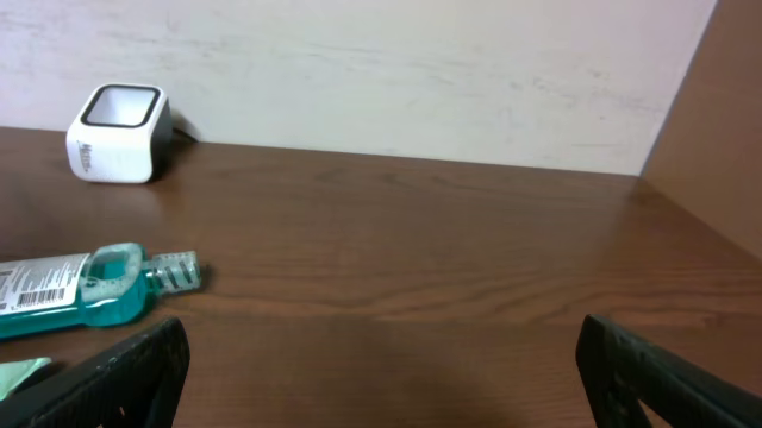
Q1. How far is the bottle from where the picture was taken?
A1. 26.1 centimetres

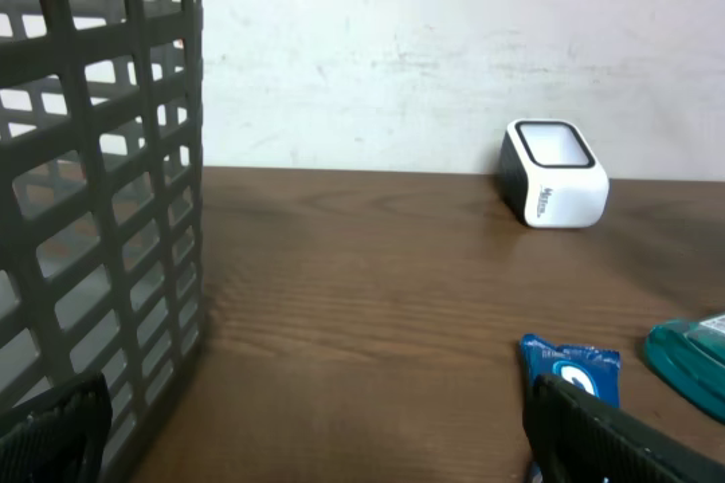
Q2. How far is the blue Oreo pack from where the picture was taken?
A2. 28.4 centimetres

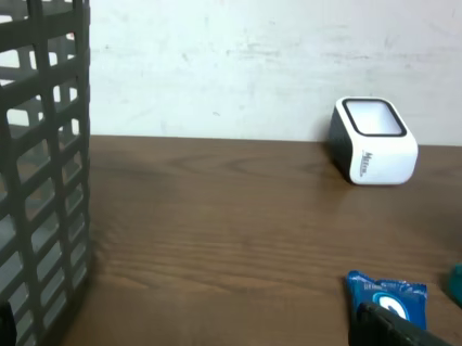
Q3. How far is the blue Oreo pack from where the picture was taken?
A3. 28.3 centimetres

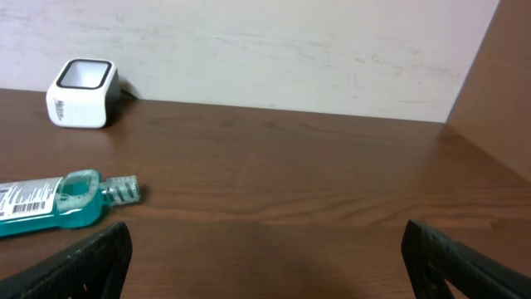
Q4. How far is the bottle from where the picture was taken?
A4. 26.3 centimetres

